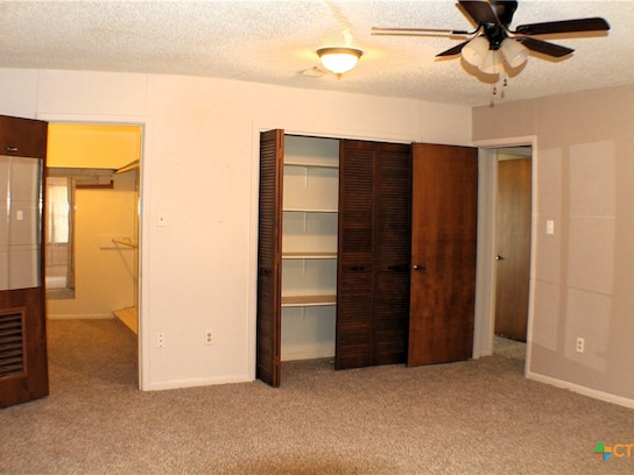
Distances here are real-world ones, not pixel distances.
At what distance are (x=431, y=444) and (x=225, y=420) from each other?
1316mm

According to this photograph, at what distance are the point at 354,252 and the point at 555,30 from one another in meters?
2.66

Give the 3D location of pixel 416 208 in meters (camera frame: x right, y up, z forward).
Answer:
(0.87, 0.25, 4.89)

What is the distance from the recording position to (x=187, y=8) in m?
2.78

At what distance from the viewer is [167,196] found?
423 centimetres

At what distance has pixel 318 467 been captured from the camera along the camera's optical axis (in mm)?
3020

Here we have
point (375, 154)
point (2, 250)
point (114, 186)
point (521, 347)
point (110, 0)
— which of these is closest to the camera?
point (110, 0)

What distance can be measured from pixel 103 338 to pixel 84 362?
95cm

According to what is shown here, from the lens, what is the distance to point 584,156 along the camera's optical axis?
4363 mm

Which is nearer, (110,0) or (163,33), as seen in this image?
(110,0)

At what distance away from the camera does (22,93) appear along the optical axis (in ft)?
13.0

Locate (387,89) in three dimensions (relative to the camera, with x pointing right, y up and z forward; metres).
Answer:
(0.57, 1.21, 4.54)

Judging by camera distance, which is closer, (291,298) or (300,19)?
(300,19)

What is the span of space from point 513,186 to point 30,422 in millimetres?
5024

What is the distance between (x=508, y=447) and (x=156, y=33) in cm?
316

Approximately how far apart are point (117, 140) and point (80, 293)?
194cm

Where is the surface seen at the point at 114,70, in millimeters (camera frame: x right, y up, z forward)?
(-1465, 1212, 4055)

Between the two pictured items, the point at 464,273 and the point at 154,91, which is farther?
the point at 464,273

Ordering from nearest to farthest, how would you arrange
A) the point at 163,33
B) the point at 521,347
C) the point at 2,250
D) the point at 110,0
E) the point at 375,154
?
the point at 110,0, the point at 163,33, the point at 2,250, the point at 375,154, the point at 521,347

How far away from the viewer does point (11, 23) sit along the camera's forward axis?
3.03 m

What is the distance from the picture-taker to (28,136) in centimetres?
381

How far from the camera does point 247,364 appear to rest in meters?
4.49

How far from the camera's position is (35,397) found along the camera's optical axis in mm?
3910
